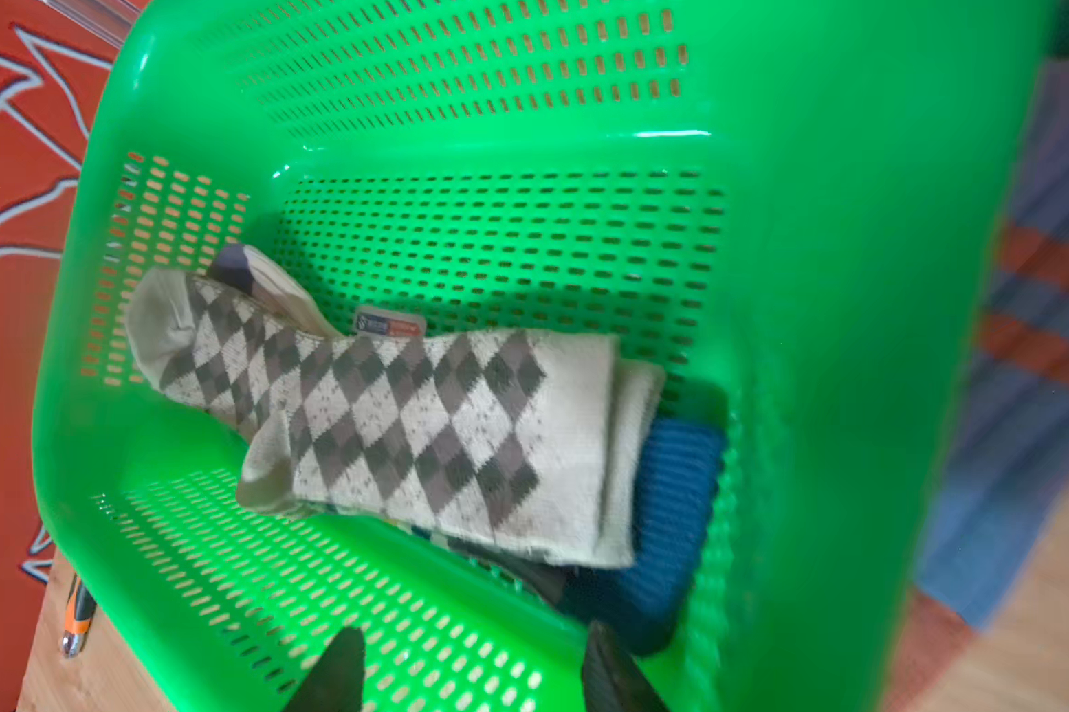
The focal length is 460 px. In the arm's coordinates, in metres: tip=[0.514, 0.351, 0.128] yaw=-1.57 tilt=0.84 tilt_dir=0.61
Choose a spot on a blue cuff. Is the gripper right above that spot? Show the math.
Blue cuff: pixel (678, 499)
Spot straight below the gripper: (600, 587)
Gap right in the image ~ 0.028 m
Gap up in the image ~ 0.028 m
Image right, in the arm's axes = (cos(yaw), sin(yaw)) = (cos(-1.57), sin(-1.57)) = (0.001, -1.000)
Image up, in the arm's axes = (-sin(yaw), cos(yaw)) = (1.000, 0.001)
Move = gap right * image right + gap up * image up = 0.028 * (0.001, -1.000) + 0.028 * (1.000, 0.001) = (0.028, -0.028) m
Target = tip + move = (0.514, 0.351) + (0.028, -0.028) = (0.542, 0.323) m
Distance to move = sqrt(0.028**2 + (-0.028)**2) = 0.040 m
Lined up (within 0.02 m)? 0.040 >= 0.02, so no
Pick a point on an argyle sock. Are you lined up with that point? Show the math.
Argyle sock: pixel (400, 420)
Spot straight below the gripper: (600, 587)
Gap right in the image ~ -0.081 m
Gap up in the image ~ 0.058 m
Image right, in the arm's axes = (cos(yaw), sin(yaw)) = (cos(-1.57), sin(-1.57)) = (0.001, -1.000)
Image up, in the arm's axes = (-sin(yaw), cos(yaw)) = (1.000, 0.001)
Move = gap right * image right + gap up * image up = -0.081 * (0.001, -1.000) + 0.058 * (1.000, 0.001) = (0.058, 0.081) m
Target = tip + move = (0.514, 0.351) + (0.058, 0.081) = (0.572, 0.432) m
Distance to move = sqrt(0.058**2 + 0.081**2) = 0.100 m
Lined up (within 0.02 m)? 0.100 >= 0.02, so no
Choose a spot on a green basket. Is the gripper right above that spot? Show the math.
Green basket: pixel (472, 73)
Spot straight below the gripper: (600, 587)
Gap right in the image ~ -0.037 m
Gap up in the image ~ 0.192 m
Image right, in the arm's axes = (cos(yaw), sin(yaw)) = (cos(-1.57), sin(-1.57)) = (0.001, -1.000)
Image up, in the arm's axes = (-sin(yaw), cos(yaw)) = (1.000, 0.001)
Move = gap right * image right + gap up * image up = -0.037 * (0.001, -1.000) + 0.192 * (1.000, 0.001) = (0.192, 0.037) m
Target = tip + move = (0.514, 0.351) + (0.192, 0.037) = (0.706, 0.388) m
Distance to move = sqrt(0.192**2 + 0.037**2) = 0.196 m
Lined up (within 0.02 m)? 0.196 >= 0.02, so no
